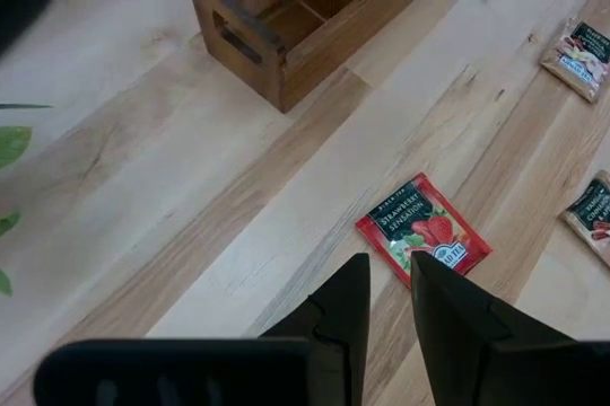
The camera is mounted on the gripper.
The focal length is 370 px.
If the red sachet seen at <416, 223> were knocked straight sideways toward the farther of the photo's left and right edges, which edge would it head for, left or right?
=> left
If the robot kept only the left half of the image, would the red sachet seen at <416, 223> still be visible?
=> no
